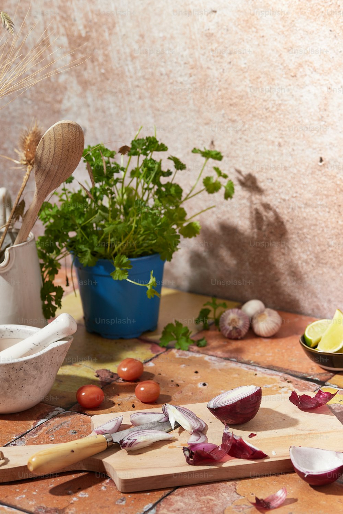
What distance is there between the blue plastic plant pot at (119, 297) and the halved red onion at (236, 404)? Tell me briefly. roughly 0.341 metres
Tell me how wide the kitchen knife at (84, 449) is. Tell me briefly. The kitchen knife at (84, 449): about 0.020 metres.
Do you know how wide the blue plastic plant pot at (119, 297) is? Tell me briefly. Just about 0.120 metres.
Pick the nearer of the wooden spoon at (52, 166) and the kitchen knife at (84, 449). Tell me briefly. The kitchen knife is the nearer one.
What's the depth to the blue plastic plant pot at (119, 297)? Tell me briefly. The camera is 1.226 metres from the blue plastic plant pot at (119, 297).
